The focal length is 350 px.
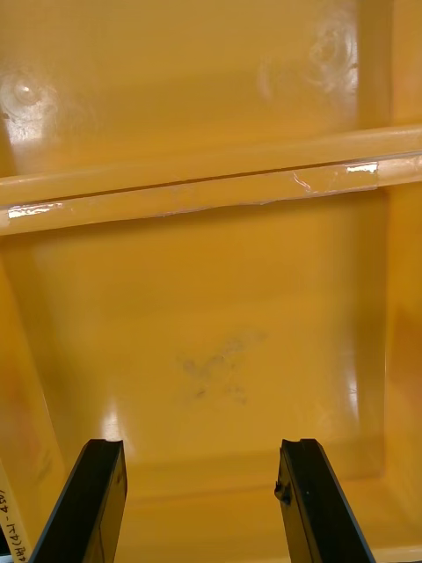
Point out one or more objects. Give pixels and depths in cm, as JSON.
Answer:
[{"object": "bare yellow bin floor", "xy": [211, 335], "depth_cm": 28.8}]

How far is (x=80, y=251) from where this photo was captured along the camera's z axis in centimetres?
26.9

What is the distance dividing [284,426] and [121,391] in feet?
0.489

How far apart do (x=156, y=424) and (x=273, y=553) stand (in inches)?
5.51

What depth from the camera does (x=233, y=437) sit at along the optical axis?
315 mm

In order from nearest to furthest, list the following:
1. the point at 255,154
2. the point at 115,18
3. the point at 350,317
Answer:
1. the point at 255,154
2. the point at 115,18
3. the point at 350,317

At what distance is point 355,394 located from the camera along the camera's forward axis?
1.002 feet

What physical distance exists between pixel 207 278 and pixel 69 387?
0.505 ft

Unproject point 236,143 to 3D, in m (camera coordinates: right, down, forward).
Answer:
(0.024, -0.099, 0.249)

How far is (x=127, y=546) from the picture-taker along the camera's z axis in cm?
29.6

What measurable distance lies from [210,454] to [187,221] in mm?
214

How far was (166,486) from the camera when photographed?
1.081 ft

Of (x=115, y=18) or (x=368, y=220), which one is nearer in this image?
(x=115, y=18)

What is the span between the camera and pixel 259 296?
0.919 ft

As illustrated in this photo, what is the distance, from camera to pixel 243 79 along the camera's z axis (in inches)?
9.35

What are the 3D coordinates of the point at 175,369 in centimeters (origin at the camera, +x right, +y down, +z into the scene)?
(-2.4, 7.6, 29.7)

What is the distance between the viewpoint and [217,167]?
0.633 ft

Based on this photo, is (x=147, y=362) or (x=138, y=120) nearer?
(x=138, y=120)
